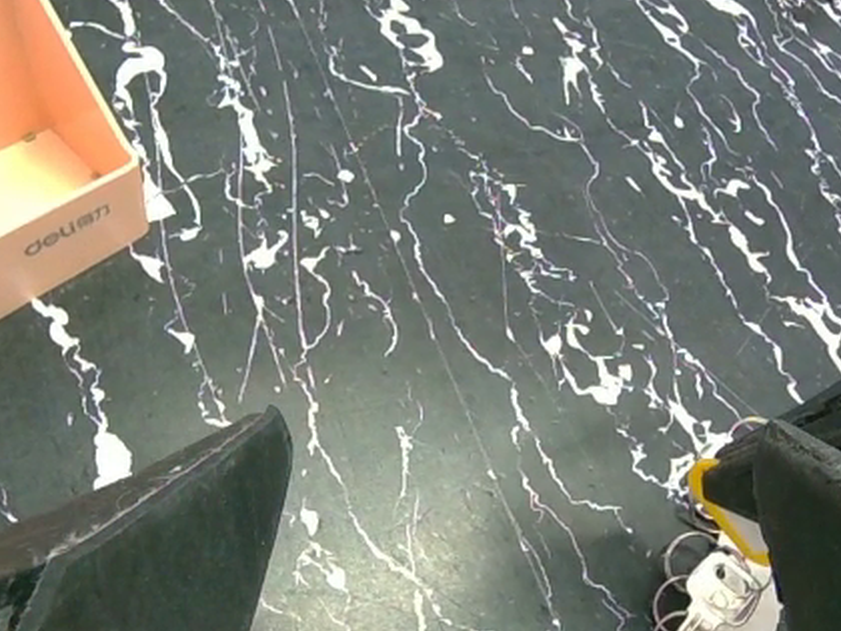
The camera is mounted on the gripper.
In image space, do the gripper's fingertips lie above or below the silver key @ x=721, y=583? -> above
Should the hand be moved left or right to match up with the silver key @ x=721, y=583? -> right
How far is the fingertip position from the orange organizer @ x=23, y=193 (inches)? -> 9.8 in
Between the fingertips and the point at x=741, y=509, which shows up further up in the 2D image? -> the fingertips
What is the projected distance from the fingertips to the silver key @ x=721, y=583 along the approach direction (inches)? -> 1.7 in
